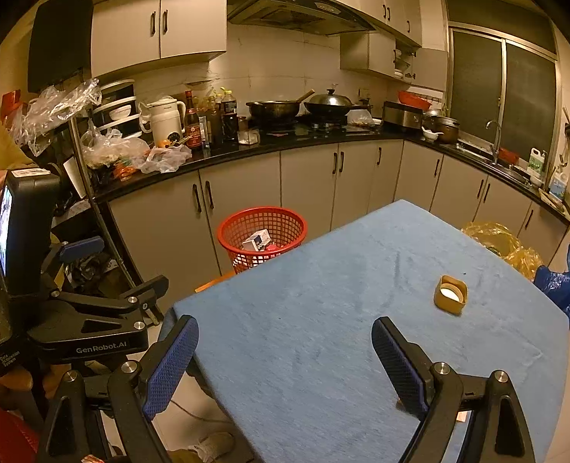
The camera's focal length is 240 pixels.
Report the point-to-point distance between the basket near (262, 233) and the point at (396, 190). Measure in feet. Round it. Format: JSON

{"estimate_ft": 5}

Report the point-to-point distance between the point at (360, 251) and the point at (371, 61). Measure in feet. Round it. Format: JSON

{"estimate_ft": 5}

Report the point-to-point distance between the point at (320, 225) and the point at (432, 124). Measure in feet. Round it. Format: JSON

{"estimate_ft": 5}

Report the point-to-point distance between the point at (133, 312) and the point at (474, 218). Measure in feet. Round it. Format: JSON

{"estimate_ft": 6}

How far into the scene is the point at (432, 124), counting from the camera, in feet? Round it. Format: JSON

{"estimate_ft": 5}

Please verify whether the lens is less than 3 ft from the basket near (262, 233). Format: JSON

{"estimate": true}

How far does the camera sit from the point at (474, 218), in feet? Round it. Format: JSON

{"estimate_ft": 4}

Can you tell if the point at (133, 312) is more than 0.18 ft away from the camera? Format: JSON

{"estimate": true}

